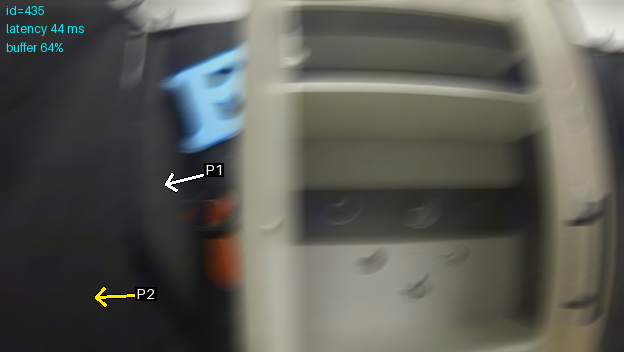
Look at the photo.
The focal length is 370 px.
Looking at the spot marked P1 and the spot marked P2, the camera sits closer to the spot marked P2.
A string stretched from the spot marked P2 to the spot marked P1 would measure 44 centimeters.
